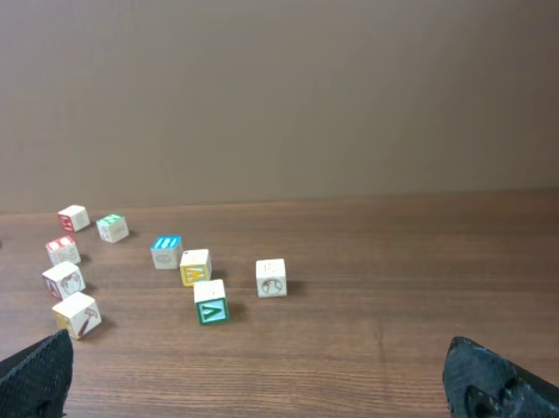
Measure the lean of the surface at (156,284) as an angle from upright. Around 90°.
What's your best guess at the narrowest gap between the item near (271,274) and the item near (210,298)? Around 36 millimeters.
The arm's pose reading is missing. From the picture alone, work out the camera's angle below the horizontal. Around 25°.
